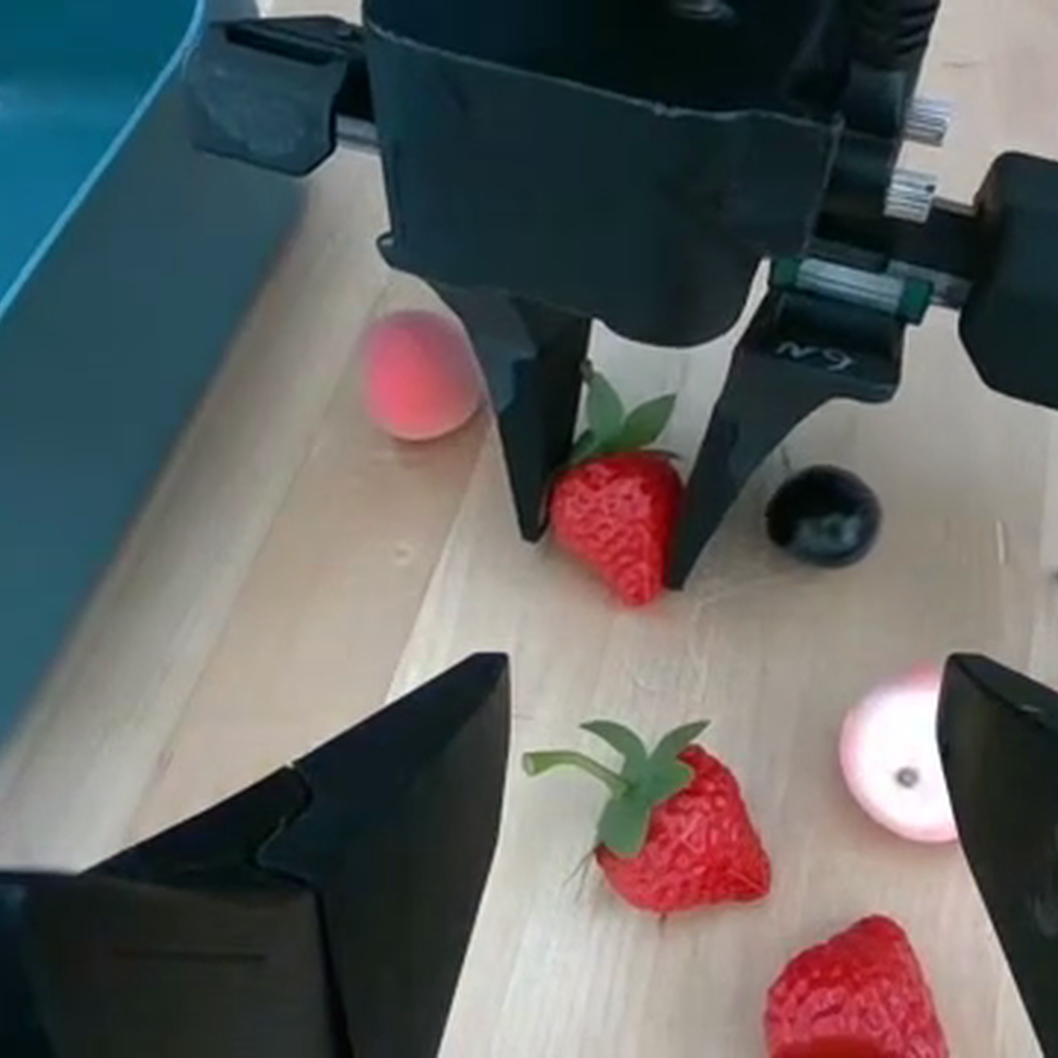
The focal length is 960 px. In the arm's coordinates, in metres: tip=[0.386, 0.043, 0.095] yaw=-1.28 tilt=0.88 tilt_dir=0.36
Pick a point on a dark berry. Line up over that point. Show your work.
Dark berry: at (821, 515)
Going straight down, the gripper lands at: (731, 852)
Error right in the image ≈ 0.024 m
Error up in the image ≈ 0.072 m
Image right, in the arm's axes = (cos(yaw), sin(yaw)) = (cos(-1.28), sin(-1.28)) = (0.287, -0.958)
Image up, in the arm's axes = (-sin(yaw), cos(yaw)) = (0.958, 0.287)
Move = error right * image right + error up * image up = 0.024 * (0.287, -0.958) + 0.072 * (0.958, 0.287) = (0.076, -0.002) m
Target = tip + move = (0.386, 0.043) + (0.076, -0.002) = (0.462, 0.041) m
Distance to move = sqrt(0.076^2 + (-0.002)^2) = 0.076 m
Already lined up (within 0.02 m)? 0.076 >= 0.02, so no
